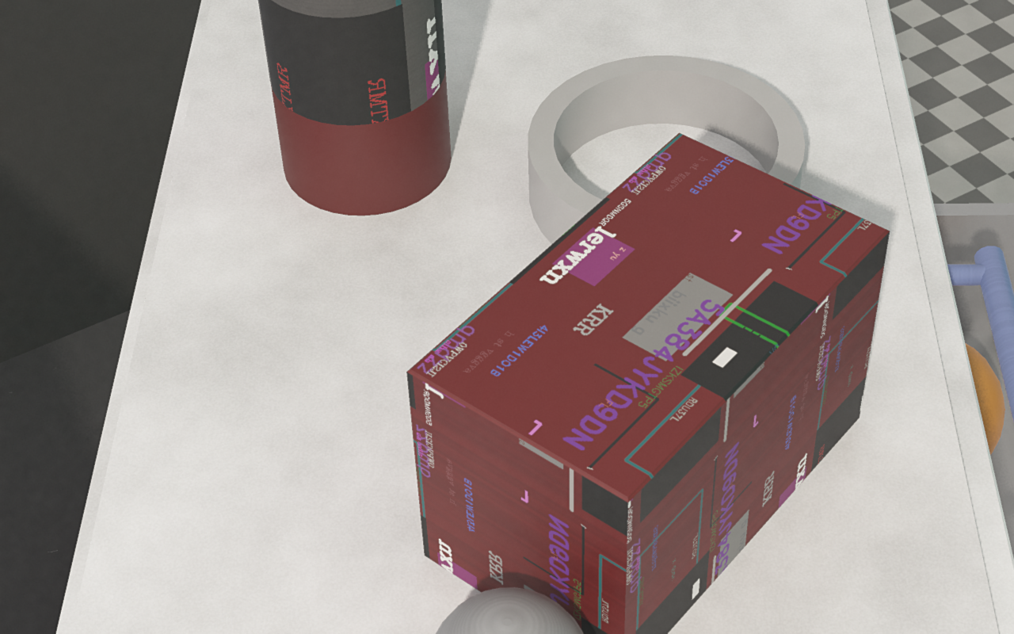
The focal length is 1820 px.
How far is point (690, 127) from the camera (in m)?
0.659
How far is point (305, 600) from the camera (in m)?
0.515
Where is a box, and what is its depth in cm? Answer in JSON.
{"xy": [646, 390], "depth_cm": 46.2}
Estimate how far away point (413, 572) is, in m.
0.521
